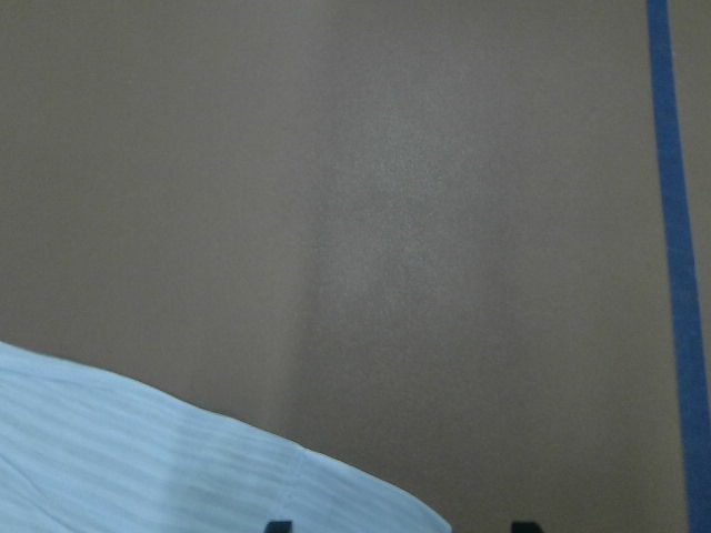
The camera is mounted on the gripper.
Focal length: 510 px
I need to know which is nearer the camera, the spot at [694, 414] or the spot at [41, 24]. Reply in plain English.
Looks like the spot at [694, 414].
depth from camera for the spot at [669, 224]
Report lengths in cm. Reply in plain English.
It's about 19.5 cm away.
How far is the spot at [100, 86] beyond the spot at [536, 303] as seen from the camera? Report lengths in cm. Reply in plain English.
The spot at [100, 86] is 3.9 cm farther back.
